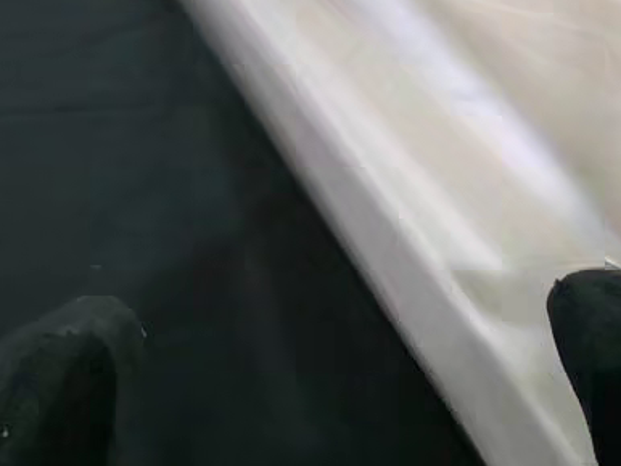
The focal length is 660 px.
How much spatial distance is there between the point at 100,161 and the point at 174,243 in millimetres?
60

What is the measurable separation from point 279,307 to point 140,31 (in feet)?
0.731

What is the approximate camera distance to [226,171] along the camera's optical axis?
0.279 meters

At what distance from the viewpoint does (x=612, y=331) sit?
83mm

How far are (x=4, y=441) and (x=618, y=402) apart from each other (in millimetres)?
69

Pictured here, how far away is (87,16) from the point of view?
1.238ft

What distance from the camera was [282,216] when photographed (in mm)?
257

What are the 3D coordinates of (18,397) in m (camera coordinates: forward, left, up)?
(0.068, 0.031, -0.018)

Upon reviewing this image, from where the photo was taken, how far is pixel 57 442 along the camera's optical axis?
7.0 cm

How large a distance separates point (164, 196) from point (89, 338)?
0.185 meters

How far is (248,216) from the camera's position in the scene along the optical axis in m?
0.257

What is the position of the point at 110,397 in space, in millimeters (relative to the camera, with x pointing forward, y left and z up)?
(84, 26, -21)

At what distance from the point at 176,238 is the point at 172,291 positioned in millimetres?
27

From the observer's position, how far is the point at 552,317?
9.9 centimetres

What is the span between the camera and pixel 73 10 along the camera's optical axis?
1.252 feet

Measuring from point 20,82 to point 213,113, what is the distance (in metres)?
0.094

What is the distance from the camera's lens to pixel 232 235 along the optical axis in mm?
249

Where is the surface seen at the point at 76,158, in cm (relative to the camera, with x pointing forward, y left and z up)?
(27.3, 9.8, 3.1)
